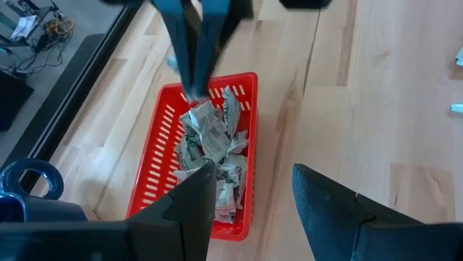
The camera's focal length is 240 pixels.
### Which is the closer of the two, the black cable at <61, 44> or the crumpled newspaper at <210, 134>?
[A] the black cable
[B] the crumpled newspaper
B

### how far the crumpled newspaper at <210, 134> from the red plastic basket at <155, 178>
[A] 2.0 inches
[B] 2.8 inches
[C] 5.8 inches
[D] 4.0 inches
B

